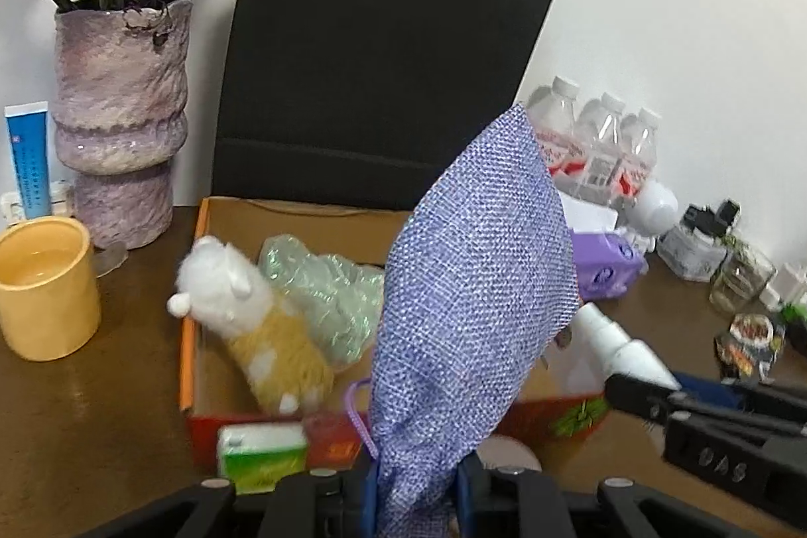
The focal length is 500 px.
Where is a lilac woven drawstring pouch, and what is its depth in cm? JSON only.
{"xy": [477, 332], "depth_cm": 13.1}
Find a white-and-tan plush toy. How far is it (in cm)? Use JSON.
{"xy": [258, 326], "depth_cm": 32.1}
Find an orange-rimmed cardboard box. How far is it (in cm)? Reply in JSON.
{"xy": [189, 345], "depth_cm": 28.4}
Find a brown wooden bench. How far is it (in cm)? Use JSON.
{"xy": [46, 432], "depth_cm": 27.7}
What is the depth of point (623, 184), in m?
0.606
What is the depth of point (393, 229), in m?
0.477
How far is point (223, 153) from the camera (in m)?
0.387
